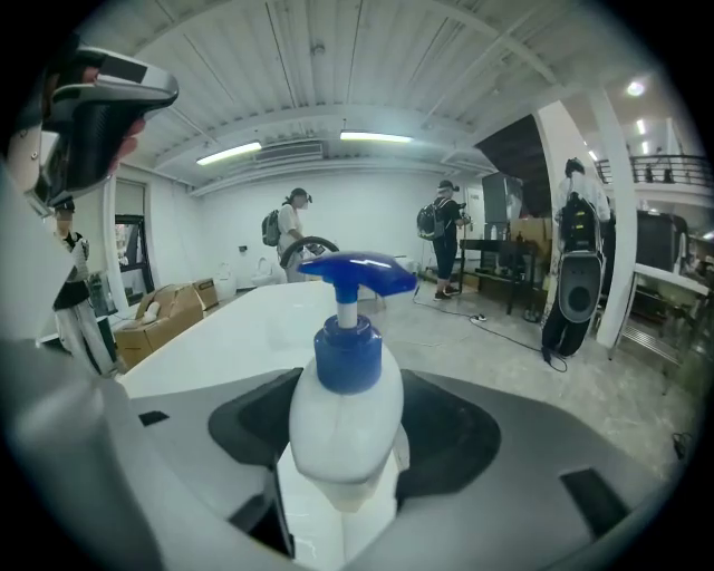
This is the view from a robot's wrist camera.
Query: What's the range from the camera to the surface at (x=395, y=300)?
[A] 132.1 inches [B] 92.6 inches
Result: B
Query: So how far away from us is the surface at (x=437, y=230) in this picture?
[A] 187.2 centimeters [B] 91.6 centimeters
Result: A
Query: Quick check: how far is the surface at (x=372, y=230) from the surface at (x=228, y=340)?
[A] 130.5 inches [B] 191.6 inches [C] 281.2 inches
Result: A
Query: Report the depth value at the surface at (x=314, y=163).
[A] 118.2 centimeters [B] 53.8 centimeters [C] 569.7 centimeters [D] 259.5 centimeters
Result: D
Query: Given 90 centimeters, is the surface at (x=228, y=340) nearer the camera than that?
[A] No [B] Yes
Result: B
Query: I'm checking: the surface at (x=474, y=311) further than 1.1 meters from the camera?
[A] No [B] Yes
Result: B
